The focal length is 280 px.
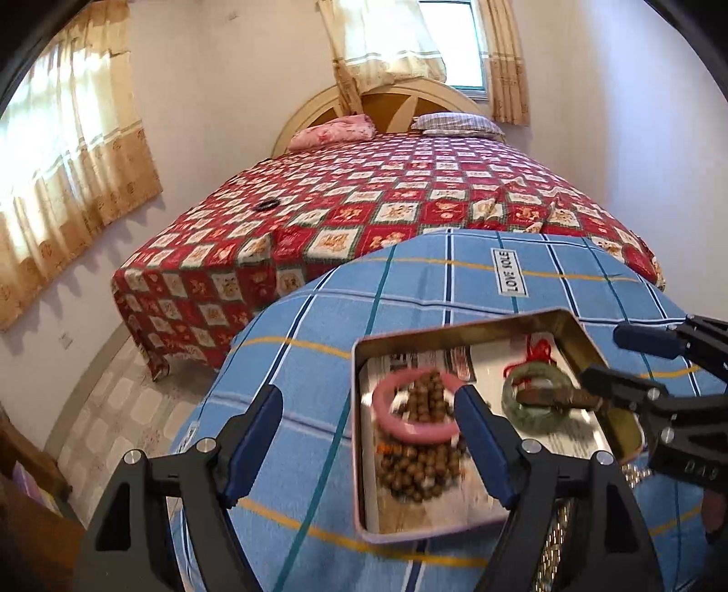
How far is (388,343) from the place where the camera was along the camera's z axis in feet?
0.732

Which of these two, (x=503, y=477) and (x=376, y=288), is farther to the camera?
(x=376, y=288)

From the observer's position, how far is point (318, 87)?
1.691 m

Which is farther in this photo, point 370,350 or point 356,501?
point 370,350

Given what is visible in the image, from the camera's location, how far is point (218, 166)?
2048 millimetres

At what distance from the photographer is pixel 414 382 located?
0.206 m

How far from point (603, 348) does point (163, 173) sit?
7.952 ft

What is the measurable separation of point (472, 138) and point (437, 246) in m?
1.588

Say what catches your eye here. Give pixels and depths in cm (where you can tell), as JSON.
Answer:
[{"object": "metal tin", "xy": [462, 330], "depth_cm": 21.9}, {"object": "pink bangle", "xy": [412, 428]}, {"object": "green bangle", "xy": [511, 402]}, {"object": "red patterned quilt", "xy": [387, 214], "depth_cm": 50.9}]

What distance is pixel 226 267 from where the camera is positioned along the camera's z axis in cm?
53.0

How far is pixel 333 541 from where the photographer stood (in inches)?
5.36

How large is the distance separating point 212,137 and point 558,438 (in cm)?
284.6

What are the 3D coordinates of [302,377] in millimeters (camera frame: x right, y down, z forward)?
(-58, 57, 241)

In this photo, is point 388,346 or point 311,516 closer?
point 311,516

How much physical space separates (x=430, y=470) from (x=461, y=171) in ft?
2.846

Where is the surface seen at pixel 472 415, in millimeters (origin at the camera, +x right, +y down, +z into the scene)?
(39, 37, 92)

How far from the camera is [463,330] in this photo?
0.219 metres

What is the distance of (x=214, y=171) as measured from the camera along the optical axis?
2.007 meters
